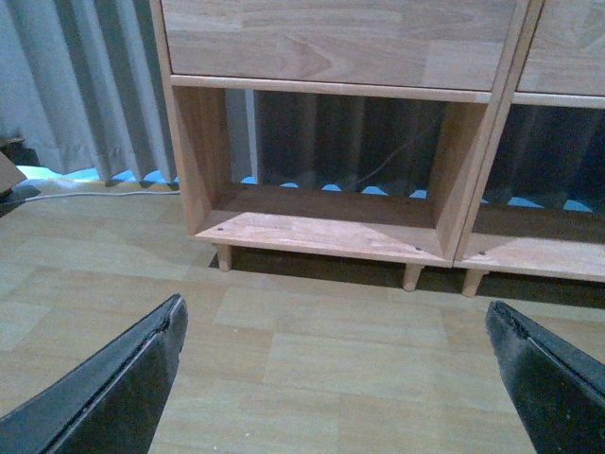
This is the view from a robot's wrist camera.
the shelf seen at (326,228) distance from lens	88.2 centimeters.
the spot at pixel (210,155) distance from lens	87.6 centimeters.
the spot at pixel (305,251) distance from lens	82.3 centimeters.
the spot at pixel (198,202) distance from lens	84.6 centimeters.
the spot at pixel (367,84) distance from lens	62.3 centimeters.
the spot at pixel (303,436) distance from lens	61.2 centimeters.
